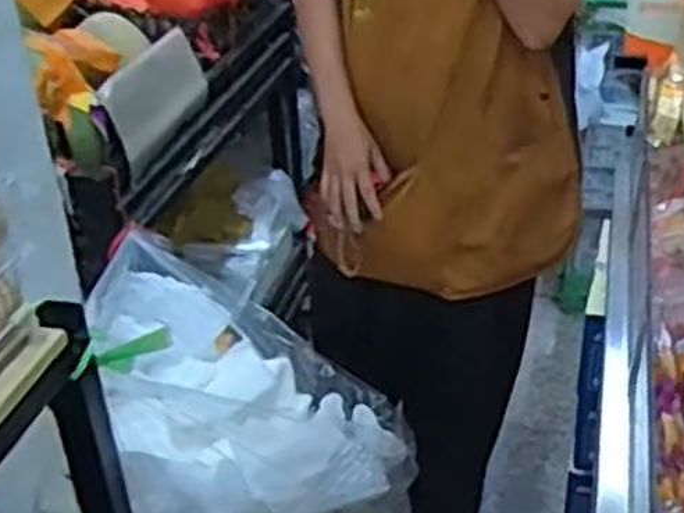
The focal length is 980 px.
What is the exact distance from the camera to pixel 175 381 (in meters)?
1.41

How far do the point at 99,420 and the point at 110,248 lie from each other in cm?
35.0

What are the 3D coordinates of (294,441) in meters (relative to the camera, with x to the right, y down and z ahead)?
(-0.058, 0.246, 1.289)

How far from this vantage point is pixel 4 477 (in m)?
1.26

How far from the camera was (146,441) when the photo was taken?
4.289ft

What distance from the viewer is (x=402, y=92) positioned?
1.36 metres

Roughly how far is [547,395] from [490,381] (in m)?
0.62

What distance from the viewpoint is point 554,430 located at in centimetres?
205.8

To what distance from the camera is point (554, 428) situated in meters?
2.06

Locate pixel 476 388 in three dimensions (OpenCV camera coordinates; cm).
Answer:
(23.4, 22.7, 163.9)

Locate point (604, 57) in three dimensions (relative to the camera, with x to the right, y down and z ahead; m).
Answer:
(0.564, -0.416, 2.081)

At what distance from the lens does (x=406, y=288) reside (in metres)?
1.49

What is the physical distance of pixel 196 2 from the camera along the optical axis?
1.75 m

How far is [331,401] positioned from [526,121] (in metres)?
0.48

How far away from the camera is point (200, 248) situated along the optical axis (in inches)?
79.68
